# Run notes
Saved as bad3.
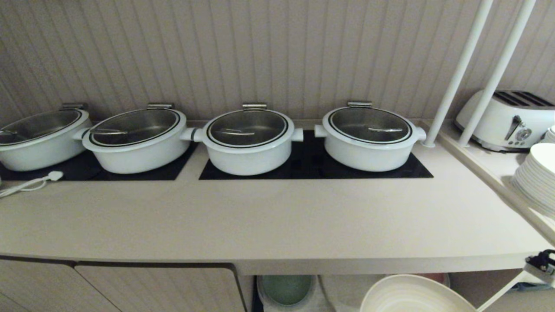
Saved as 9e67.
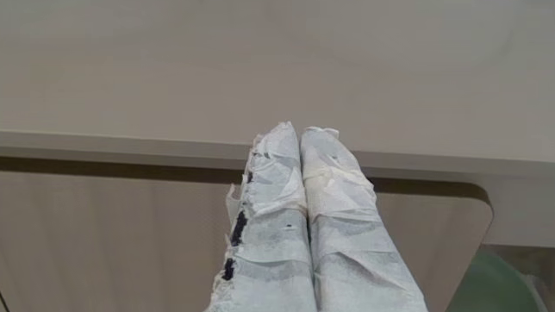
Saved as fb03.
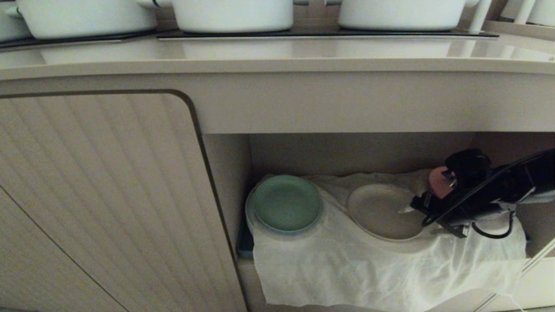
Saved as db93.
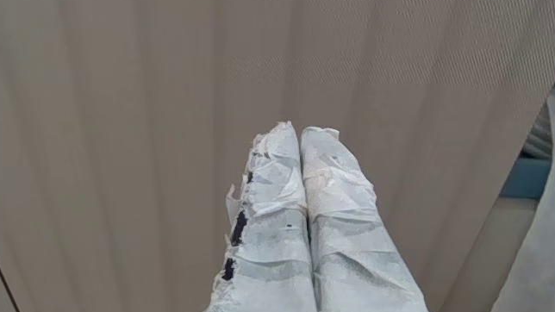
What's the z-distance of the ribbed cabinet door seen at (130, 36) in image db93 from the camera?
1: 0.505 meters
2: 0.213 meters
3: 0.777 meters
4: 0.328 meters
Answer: 4
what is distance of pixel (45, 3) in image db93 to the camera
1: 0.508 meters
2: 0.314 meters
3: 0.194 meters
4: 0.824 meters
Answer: 2
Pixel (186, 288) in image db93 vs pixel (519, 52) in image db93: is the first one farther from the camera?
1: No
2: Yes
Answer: 2
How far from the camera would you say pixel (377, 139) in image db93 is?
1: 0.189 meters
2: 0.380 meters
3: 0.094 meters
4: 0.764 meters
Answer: 2
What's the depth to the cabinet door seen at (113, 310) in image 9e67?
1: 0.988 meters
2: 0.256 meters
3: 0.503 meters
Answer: 3
